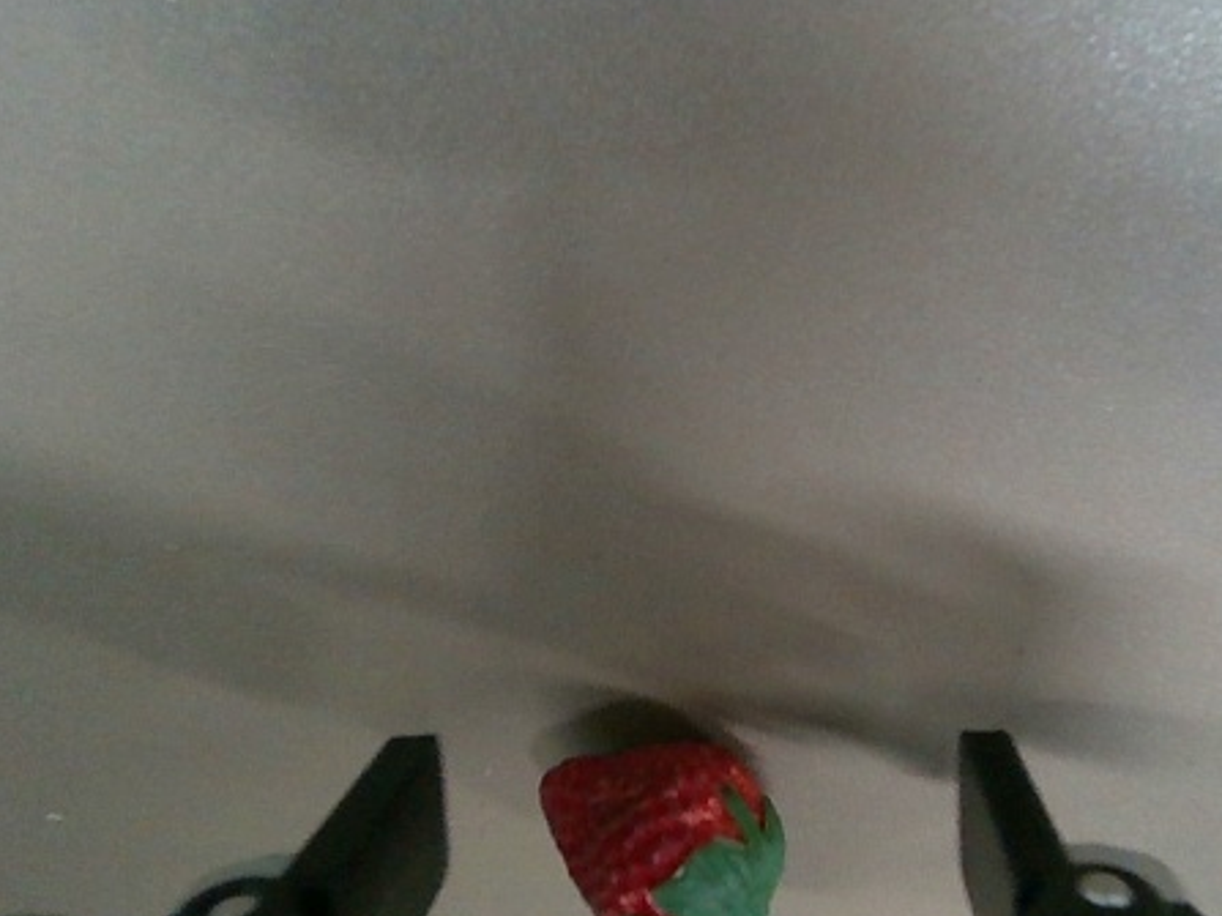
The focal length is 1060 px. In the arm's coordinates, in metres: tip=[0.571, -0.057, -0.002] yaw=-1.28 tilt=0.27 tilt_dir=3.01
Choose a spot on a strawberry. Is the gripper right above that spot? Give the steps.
Strawberry: pixel (665, 827)
Where the gripper would land: (702, 772)
Error right in the image ≈ -0.002 m
Error up in the image ≈ 0.004 m
Image right, in the arm's axes = (cos(yaw), sin(yaw)) = (cos(-1.28), sin(-1.28)) = (0.287, -0.958)
Image up, in the arm's axes = (-sin(yaw), cos(yaw)) = (0.958, 0.287)
Move = error right * image right + error up * image up = -0.002 * (0.287, -0.958) + 0.004 * (0.958, 0.287) = (0.003, 0.003) m
New position = tip + move = (0.571, -0.057) + (0.003, 0.003) = (0.574, -0.054) m
Length of the move = sqrt(0.003^2 + 0.003^2) = 0.004 m
Lined up (within 0.02 m)? 0.004 < 0.02, so yes
